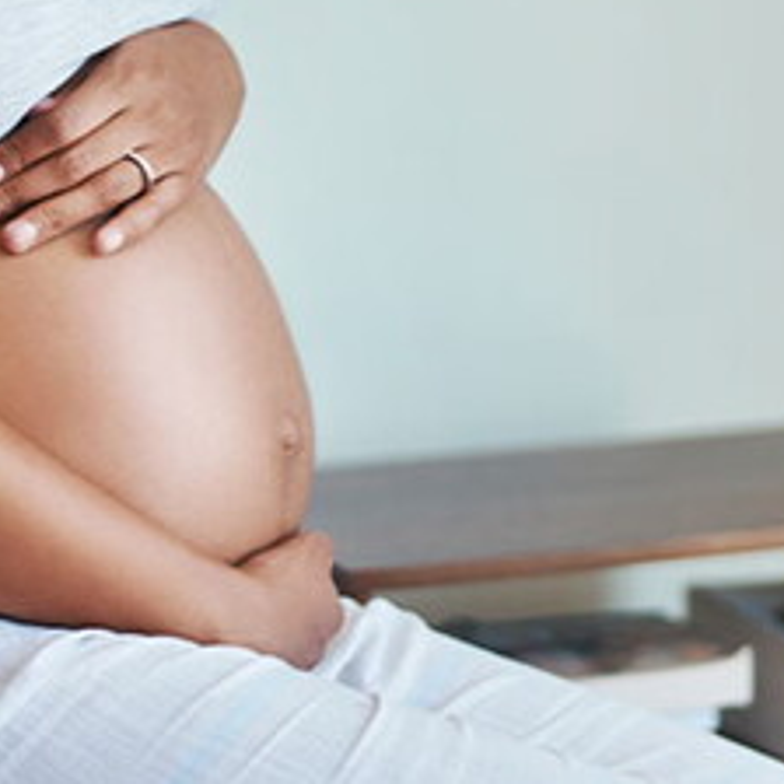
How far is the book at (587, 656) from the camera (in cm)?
168.4
